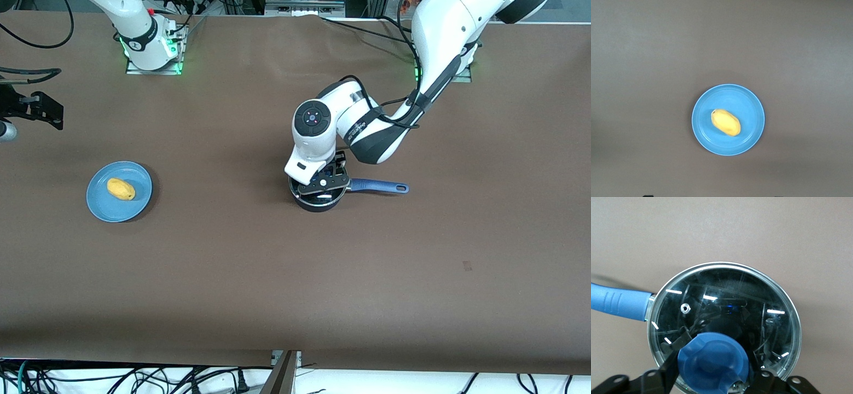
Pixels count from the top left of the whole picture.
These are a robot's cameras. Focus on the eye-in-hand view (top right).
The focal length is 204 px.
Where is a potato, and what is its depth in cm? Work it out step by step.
Position in the image: (726, 121)
Edge pixels: (711, 112), (740, 131)
Size in pixels = sqrt((740 - 711)^2 + (131 - 112)^2) = 35 px
Actual size ≈ 8.7 cm
Distance = focal length * actual size / size in pixels = 204 * 8.7 / 35 = 50.7 cm
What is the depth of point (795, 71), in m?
0.561
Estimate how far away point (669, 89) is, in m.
0.550
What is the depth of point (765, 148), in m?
0.602
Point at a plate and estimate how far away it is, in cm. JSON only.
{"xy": [752, 105], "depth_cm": 55.9}
